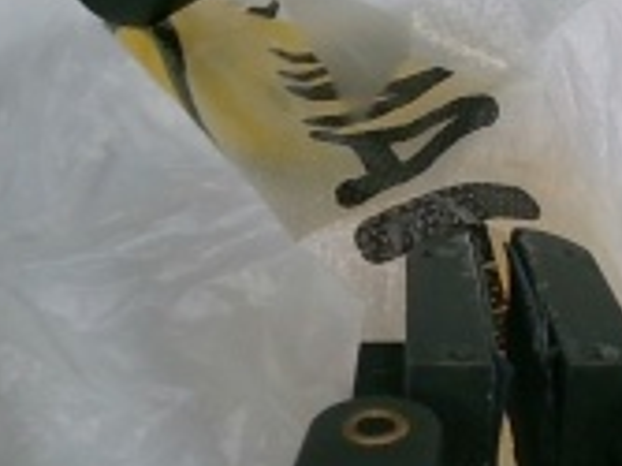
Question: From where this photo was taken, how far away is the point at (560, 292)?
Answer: I'd estimate 8.8 centimetres.

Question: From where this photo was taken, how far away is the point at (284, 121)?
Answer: I'd estimate 15.0 centimetres.

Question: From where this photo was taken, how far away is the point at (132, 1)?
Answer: I'd estimate 15.8 centimetres.

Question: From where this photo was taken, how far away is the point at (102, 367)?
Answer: I'd estimate 27.2 centimetres.

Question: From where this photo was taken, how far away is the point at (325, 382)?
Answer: I'd estimate 26.1 centimetres.

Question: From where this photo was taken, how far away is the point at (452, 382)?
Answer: I'd estimate 7.6 centimetres.

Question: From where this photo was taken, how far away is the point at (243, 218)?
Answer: Depth: 29.5 centimetres.

